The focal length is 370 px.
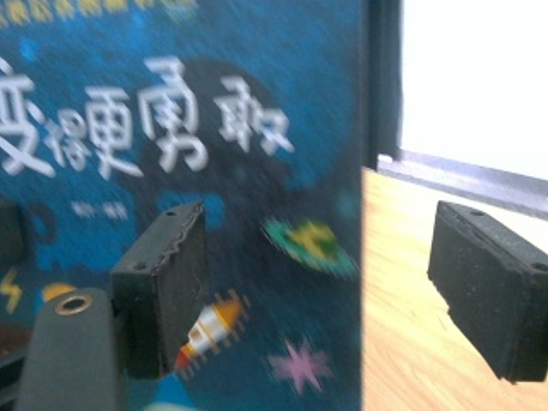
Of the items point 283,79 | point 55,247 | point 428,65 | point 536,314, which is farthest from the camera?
point 428,65

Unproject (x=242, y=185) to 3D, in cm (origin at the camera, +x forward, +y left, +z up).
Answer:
(13.5, 1.1, 0.7)

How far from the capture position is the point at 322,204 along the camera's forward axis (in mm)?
131

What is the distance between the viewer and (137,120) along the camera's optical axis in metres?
0.14

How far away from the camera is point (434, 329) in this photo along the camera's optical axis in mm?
304

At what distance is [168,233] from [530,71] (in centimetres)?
186.7

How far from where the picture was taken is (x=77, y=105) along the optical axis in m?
0.14

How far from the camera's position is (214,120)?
132 mm

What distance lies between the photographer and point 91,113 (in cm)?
14.1

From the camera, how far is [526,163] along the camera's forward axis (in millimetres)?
1616

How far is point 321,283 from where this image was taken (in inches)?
5.44

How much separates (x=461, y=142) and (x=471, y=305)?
193.1 centimetres

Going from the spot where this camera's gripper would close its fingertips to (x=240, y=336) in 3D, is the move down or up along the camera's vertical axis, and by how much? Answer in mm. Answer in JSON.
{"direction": "down", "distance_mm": 46}

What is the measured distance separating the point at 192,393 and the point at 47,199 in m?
0.10

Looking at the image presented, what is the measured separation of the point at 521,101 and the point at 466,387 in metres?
1.69

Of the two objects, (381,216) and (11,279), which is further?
(381,216)

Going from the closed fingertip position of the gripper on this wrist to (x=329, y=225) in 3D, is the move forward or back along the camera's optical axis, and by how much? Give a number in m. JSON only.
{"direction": "forward", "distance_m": 0.021}

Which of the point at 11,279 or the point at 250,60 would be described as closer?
the point at 250,60

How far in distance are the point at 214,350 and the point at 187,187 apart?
6.8 centimetres

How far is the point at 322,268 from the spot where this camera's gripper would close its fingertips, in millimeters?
30

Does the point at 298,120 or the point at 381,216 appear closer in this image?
the point at 298,120

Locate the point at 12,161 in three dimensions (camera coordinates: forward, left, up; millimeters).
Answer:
(145, 100, 17)

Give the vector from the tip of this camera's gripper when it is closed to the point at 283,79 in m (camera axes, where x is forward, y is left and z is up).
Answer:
(0.012, 0.010, 0.048)

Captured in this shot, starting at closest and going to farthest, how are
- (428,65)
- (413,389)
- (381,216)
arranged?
(413,389), (381,216), (428,65)

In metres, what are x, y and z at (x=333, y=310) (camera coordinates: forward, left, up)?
(0.140, -0.022, -0.040)

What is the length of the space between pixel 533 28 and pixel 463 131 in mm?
486

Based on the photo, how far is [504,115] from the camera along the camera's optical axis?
1.61 meters
